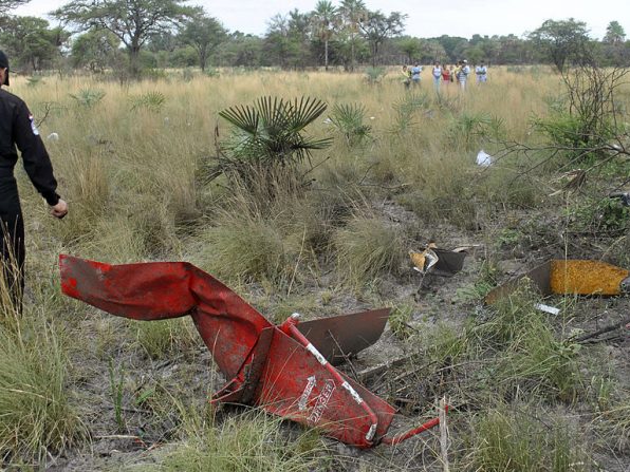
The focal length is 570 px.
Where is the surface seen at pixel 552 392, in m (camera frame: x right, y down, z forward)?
(1.14, 0.75, 2.73)

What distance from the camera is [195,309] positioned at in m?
2.85

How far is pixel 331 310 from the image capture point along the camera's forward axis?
388 centimetres

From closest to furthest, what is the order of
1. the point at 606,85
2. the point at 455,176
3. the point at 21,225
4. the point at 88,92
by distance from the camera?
1. the point at 21,225
2. the point at 455,176
3. the point at 606,85
4. the point at 88,92

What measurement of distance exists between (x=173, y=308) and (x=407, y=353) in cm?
131

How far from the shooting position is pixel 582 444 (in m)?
2.26

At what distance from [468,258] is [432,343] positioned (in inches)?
64.0

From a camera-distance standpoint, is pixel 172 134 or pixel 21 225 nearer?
pixel 21 225

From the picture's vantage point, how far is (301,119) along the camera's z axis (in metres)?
5.26

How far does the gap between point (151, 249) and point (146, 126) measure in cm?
471

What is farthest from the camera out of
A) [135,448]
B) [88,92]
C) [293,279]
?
[88,92]

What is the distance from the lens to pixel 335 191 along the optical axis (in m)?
5.64

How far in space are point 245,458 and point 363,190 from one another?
4.30m

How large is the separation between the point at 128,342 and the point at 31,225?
2.81 m

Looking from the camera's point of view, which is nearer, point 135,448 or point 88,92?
point 135,448

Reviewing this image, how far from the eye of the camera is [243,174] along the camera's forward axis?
18.0 feet

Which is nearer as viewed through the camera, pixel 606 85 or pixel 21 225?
pixel 21 225

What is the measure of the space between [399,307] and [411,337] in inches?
18.4

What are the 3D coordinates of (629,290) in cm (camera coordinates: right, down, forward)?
(198, 35, 357)

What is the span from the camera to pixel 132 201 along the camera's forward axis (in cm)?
580

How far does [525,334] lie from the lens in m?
3.10

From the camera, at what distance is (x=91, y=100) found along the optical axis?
12.1 meters

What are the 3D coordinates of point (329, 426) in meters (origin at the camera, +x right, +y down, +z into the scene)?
(0.06, 0.82, 2.45)
